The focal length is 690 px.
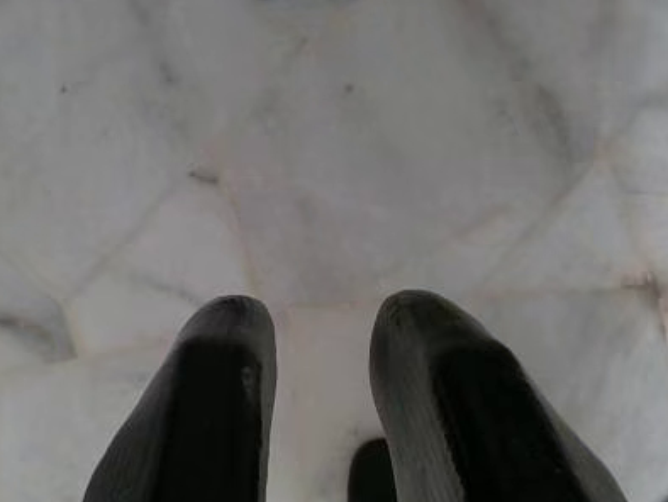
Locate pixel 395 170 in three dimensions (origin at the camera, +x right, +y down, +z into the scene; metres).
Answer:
(0.064, -0.087, 0.749)

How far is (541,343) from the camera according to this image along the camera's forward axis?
0.706 metres

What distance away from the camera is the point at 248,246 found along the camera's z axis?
735mm

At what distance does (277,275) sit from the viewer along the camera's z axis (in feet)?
2.389

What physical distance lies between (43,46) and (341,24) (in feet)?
1.177

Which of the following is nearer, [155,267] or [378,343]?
[378,343]

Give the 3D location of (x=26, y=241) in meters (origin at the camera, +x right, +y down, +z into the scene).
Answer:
(-0.346, -0.011, 0.740)

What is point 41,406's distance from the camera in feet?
2.301

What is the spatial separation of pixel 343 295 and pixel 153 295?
8.03 inches

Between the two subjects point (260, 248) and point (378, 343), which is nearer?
point (378, 343)

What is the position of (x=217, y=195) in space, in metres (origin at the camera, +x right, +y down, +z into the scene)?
(-0.129, -0.061, 0.746)

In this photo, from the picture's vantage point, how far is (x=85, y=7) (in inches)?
31.92

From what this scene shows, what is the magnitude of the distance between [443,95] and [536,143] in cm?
11.1

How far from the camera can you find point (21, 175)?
29.95 inches

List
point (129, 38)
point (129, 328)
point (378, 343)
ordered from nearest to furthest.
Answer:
point (378, 343), point (129, 328), point (129, 38)

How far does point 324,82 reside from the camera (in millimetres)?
771

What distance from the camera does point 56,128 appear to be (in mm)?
773

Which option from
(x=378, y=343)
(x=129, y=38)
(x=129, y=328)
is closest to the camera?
(x=378, y=343)

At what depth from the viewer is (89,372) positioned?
708 mm

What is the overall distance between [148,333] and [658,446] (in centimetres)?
52.1

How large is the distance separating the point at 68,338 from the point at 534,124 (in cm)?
55.2

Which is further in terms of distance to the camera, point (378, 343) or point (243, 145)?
point (243, 145)

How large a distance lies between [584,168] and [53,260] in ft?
1.904
